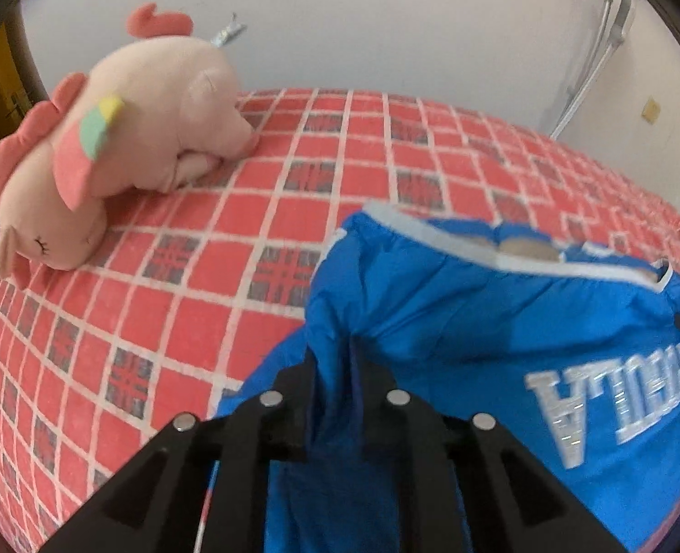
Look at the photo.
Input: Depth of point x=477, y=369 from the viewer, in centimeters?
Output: Close to 13.8 cm.
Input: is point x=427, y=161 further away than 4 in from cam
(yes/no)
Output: Yes.
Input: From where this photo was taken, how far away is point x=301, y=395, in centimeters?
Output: It's roughly 8.3 cm from the lens.
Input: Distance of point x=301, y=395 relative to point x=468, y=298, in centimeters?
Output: Just about 10.6 cm.
